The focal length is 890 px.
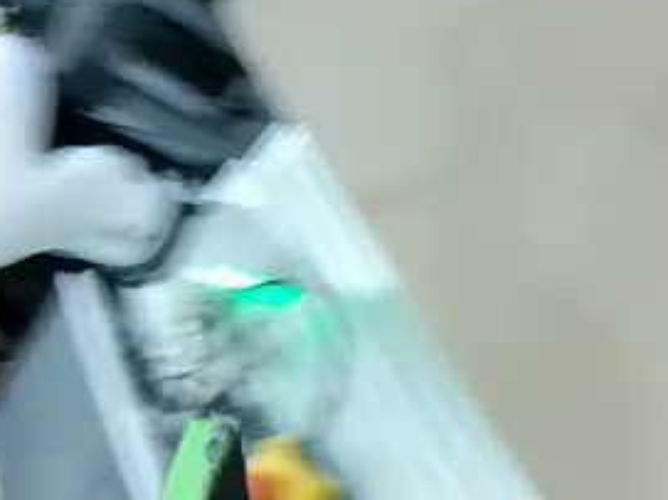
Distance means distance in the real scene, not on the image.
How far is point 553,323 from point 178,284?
0.524 meters

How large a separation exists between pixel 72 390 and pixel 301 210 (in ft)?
1.479

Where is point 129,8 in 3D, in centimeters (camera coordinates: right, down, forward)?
(-50.7, -57.6, 207.4)

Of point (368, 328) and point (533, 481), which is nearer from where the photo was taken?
point (533, 481)

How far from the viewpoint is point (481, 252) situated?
63.3 centimetres

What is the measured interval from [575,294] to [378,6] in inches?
15.15

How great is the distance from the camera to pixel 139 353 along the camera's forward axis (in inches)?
46.08

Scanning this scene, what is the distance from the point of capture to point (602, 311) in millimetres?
546

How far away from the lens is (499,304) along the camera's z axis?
0.609 metres

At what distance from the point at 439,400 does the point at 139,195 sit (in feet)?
1.244

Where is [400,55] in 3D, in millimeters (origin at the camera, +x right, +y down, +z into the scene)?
(57, -172, 775)

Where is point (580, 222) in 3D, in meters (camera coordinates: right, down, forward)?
(0.165, -0.018, 0.580)

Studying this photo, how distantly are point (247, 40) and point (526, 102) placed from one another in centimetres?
42.5

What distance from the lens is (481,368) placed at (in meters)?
0.599

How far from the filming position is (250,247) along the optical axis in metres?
1.002

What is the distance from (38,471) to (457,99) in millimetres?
866

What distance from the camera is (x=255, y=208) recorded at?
43.41 inches

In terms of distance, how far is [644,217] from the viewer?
54.5 centimetres

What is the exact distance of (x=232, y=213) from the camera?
1.004 meters
